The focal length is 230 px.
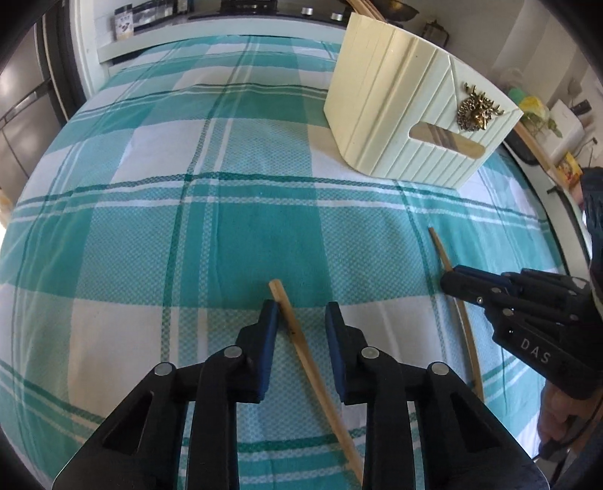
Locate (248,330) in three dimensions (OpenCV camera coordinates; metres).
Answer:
(-0.021, 0.034, 0.092)

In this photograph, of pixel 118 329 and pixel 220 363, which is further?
pixel 118 329

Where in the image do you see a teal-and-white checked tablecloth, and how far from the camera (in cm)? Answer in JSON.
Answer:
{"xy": [158, 241], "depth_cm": 13.0}

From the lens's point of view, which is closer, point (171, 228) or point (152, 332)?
point (152, 332)

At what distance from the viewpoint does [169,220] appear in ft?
0.451

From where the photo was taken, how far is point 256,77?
0.822 ft

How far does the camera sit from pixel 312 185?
0.562ft

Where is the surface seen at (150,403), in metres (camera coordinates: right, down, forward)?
(-0.048, 0.050, 0.052)

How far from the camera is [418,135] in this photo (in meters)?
0.147

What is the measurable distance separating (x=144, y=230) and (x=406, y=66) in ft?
0.657

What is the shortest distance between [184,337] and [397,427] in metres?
0.109

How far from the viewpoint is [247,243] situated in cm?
14.1

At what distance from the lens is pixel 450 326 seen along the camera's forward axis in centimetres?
13.8

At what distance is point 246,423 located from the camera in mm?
93

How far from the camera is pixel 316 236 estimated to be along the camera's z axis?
0.151 meters

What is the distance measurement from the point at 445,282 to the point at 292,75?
12.64 inches

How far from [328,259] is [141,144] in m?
0.199
